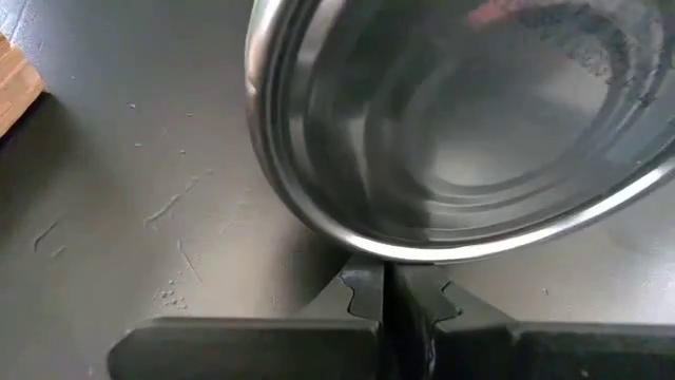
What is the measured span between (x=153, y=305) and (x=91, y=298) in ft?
0.053

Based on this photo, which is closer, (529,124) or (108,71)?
(529,124)

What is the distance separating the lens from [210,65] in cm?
14.5

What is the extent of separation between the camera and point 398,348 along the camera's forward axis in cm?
7.4

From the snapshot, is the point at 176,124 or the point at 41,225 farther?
the point at 176,124

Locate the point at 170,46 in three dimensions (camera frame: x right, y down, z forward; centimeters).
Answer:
(-7.4, -6.3, 14.7)

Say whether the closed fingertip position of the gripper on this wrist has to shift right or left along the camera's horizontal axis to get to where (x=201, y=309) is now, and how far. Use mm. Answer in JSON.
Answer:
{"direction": "left", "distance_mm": 48}

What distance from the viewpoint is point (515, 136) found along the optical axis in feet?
0.293

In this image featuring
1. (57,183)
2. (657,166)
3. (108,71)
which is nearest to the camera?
(657,166)

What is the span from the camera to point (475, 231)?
0.087 meters

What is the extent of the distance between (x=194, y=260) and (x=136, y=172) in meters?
0.038

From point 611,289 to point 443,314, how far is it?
92 millimetres

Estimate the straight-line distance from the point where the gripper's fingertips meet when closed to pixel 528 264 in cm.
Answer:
5.3

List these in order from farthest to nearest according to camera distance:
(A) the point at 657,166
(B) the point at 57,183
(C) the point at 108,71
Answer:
(C) the point at 108,71, (B) the point at 57,183, (A) the point at 657,166

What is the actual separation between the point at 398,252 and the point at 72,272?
0.290ft

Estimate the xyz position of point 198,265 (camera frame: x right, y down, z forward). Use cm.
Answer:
(-4.1, 2.1, 9.9)

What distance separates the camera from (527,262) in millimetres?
114

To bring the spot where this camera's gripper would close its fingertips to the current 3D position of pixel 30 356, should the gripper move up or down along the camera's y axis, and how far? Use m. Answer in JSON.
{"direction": "down", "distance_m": 0.020}

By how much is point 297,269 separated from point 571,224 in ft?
0.245

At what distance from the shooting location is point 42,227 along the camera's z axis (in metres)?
0.098

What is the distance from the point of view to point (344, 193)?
0.082 m

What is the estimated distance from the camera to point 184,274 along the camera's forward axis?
0.097 metres

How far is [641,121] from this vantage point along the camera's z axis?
0.080 meters

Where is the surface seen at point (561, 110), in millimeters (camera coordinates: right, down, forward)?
(57, -21, 87)

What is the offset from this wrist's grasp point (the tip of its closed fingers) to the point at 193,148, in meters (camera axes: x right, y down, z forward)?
(-0.062, -0.035, 0.011)

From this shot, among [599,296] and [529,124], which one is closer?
[529,124]
